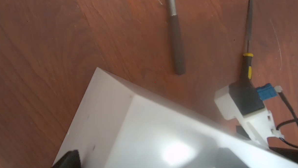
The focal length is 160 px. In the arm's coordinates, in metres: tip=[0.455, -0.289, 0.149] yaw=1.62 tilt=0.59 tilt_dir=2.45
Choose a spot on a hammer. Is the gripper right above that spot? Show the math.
Hammer: pixel (171, 7)
Spot straight below the gripper: (150, 152)
Error right in the image ≈ 0.089 m
Error up in the image ≈ 0.116 m
Image right, in the arm's axes = (cos(yaw), sin(yaw)) = (cos(1.62), sin(1.62)) = (-0.049, 0.999)
Image up, in the arm's axes = (-sin(yaw), cos(yaw)) = (-0.999, -0.049)
Move = error right × image right + error up × image up = 0.089 × (-0.049, 0.999) + 0.116 × (-0.999, -0.049) = (-0.120, 0.083) m
New position = tip + move = (0.455, -0.289) + (-0.120, 0.083) = (0.335, -0.206) m
Distance to move = √((-0.120)² + 0.083²) = 0.146 m
Lined up (within 0.02 m)? 0.146 ≥ 0.02, so no
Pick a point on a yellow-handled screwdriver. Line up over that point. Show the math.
Yellow-handled screwdriver: pixel (248, 52)
Spot straight below the gripper: (150, 152)
Error right in the image ≈ 0.263 m
Error up in the image ≈ 0.053 m
Image right, in the arm's axes = (cos(yaw), sin(yaw)) = (cos(1.62), sin(1.62)) = (-0.049, 0.999)
Image up, in the arm's axes = (-sin(yaw), cos(yaw)) = (-0.999, -0.049)
Move = error right × image right + error up × image up = 0.263 × (-0.049, 0.999) + 0.053 × (-0.999, -0.049) = (-0.066, 0.260) m
New position = tip + move = (0.455, -0.289) + (-0.066, 0.260) = (0.389, -0.029) m
Distance to move = √((-0.066)² + 0.260²) = 0.268 m
Lined up to begin with (within 0.02 m)? 0.268 ≥ 0.02, so no
